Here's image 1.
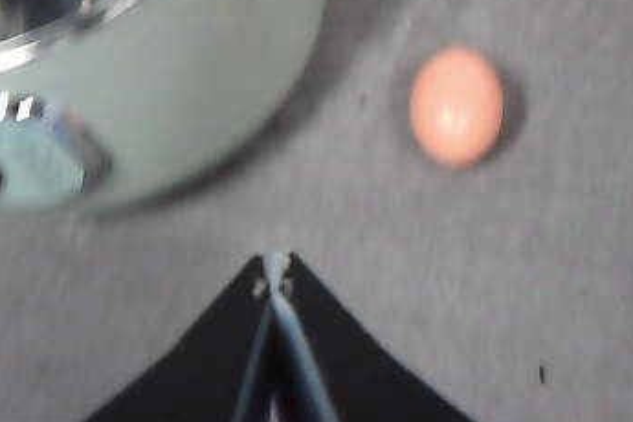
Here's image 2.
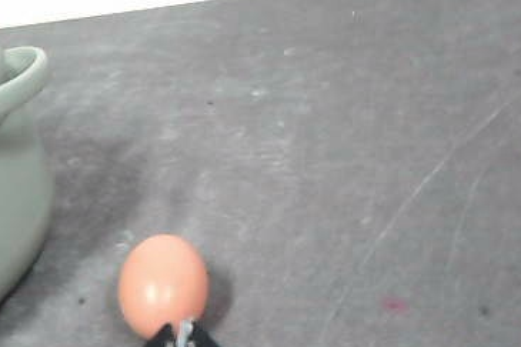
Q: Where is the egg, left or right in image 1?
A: Right
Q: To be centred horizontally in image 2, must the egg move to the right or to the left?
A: Right
